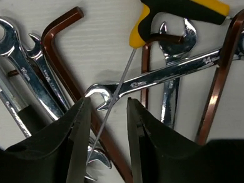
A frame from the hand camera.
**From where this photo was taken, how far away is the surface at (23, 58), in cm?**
roughly 20.7 cm

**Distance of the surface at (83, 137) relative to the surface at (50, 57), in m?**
roughly 0.112 m

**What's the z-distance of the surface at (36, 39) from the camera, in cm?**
roughly 20.3 cm

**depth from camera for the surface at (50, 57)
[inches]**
roughly 7.9 in

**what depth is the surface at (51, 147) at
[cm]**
roughly 7.5 cm

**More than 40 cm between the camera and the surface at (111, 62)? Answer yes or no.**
no

